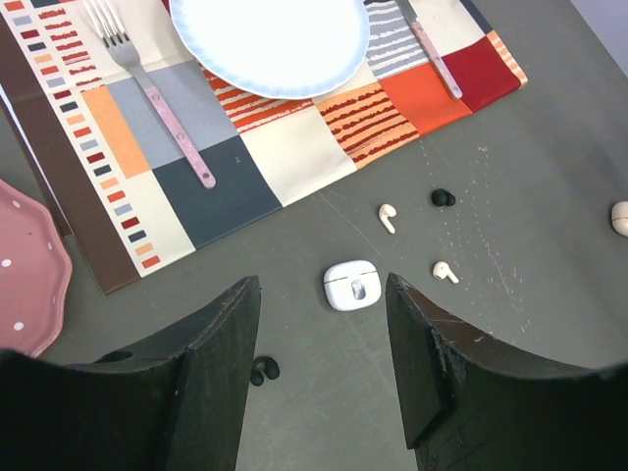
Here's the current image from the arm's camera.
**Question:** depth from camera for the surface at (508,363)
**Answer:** It's about 68 mm away.

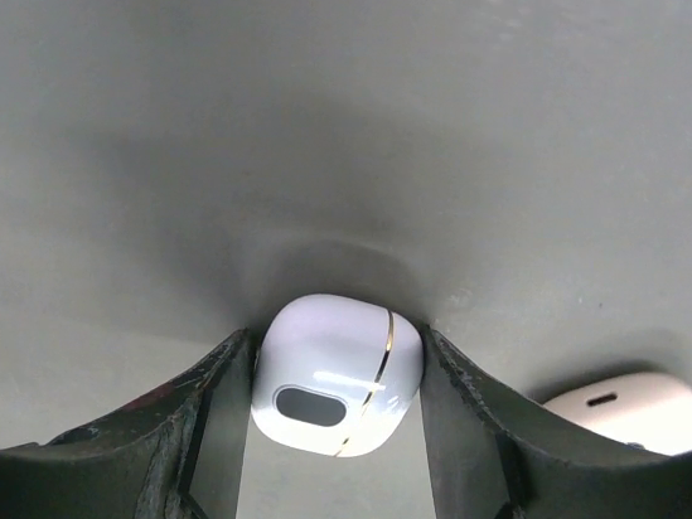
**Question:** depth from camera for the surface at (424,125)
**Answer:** It's about 114 mm away.

